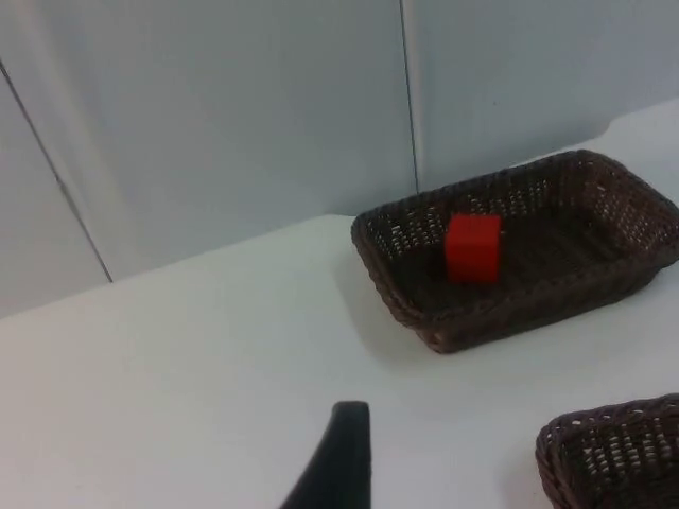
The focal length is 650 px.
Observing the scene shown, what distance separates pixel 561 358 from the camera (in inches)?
23.15

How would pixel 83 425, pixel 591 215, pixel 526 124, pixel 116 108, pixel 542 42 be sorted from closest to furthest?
1. pixel 83 425
2. pixel 116 108
3. pixel 591 215
4. pixel 542 42
5. pixel 526 124

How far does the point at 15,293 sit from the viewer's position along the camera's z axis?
2.423ft

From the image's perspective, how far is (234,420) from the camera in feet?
1.93

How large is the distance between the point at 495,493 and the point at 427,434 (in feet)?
0.24

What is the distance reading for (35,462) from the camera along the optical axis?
23.03 inches

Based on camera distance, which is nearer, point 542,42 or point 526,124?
point 542,42

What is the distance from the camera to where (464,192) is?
0.69m

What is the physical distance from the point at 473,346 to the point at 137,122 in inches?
15.94

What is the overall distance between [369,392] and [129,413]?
0.23 meters

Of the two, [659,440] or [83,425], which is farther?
[83,425]

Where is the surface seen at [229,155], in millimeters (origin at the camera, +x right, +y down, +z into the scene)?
(-127, -124, 727)

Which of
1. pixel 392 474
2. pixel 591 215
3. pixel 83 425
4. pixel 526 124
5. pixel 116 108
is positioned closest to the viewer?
pixel 392 474

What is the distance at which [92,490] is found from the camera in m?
0.55

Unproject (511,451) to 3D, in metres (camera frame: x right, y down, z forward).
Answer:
(0.134, 0.148, 0.524)

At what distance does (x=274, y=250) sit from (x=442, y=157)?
0.808 feet

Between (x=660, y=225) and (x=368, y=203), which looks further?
(x=368, y=203)

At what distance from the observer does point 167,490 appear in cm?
54.3

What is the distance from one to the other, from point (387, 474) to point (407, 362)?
0.12m

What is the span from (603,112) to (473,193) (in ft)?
0.99

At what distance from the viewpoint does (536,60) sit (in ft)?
2.59

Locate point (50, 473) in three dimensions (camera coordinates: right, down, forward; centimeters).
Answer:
(-25.6, 18.1, 57.3)

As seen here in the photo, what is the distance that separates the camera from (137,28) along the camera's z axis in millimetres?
618
